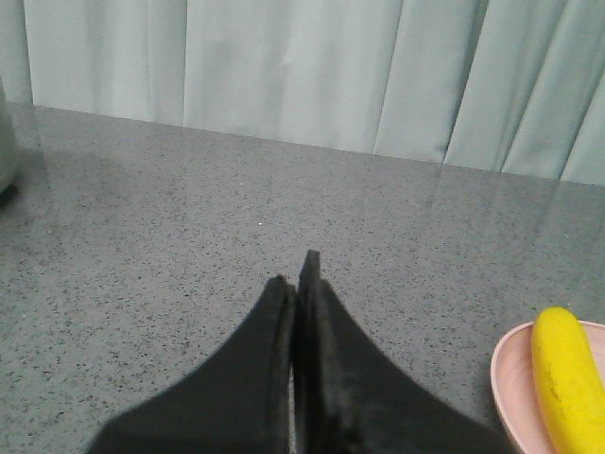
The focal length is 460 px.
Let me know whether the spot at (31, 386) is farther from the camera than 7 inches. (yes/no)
yes
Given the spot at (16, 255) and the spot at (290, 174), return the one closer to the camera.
the spot at (16, 255)
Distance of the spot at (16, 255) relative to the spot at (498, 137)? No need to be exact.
26 inches
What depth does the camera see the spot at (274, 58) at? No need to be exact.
28 inches
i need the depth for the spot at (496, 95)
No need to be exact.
28 inches
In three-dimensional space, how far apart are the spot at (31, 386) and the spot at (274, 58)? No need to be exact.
22 inches
